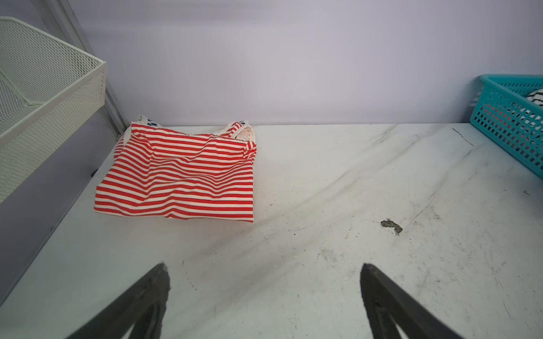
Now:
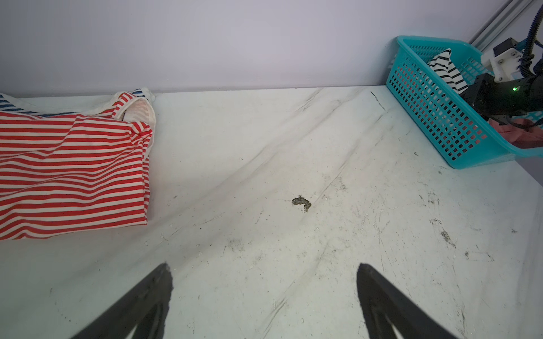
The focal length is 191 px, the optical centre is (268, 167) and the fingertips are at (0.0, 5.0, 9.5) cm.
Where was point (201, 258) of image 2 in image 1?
[297, 261]
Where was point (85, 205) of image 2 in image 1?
[215, 197]
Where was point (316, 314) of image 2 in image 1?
out of view
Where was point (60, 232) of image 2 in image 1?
[197, 215]
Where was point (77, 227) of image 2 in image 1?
[208, 213]
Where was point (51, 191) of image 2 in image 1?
[195, 183]
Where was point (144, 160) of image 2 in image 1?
[252, 170]
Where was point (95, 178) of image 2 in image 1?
[218, 180]
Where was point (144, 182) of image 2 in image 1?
[252, 186]
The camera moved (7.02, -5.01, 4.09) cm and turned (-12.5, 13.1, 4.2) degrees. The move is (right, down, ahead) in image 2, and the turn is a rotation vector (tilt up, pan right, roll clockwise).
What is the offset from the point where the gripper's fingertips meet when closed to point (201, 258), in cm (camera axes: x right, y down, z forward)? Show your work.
In image 1: (297, 261)
Lens distortion: small
Without the rotation = (297, 261) rotated by (12.5, -13.1, -4.2) degrees = (257, 212)
Disparity in x = 257 − 201 = 56 px
Pixels from centre = 257 − 268 = -11 px
Depth = (focal length × move right − pixels from centre × move ahead) / disparity = (191 × 7.02 − (-11) × 4.09) / 56 = (1340.82 − (-44.99)) / 56 = 1385.81 / 56 = 24.7 cm
Right of the camera ≈ -8.6 cm
Down from the camera ≈ 11.1 cm
Offset = (right, down, depth) − fingertips = (-8.6, 11.1, 24.7) − (0.0, 5.0, 9.5) = (-8.6, 6.1, 15.2) cm
Is that point where the fingertips would close? no
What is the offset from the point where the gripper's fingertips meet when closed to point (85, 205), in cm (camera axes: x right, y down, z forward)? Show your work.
In image 1: (215, 197)
Lens distortion: small
Without the rotation = (215, 197) rotated by (12.5, -13.1, -4.2) degrees = (166, 162)
Disparity in x = 166 − 85 = 81 px
Pixels from centre = 166 − 268 = -102 px
Depth = (focal length × move right − pixels from centre × move ahead) / disparity = (191 × 7.02 − (-102) × 4.09) / 81 = (1340.82 − (-417.18)) / 81 = 1758 / 81 = 21.7 cm
Right of the camera ≈ -20.9 cm
Down from the camera ≈ 4.1 cm
Offset = (right, down, depth) − fingertips = (-20.9, 4.1, 21.7) − (0.0, 5.0, 9.5) = (-20.9, -0.9, 12.2) cm
Is that point where the fingertips would close? no
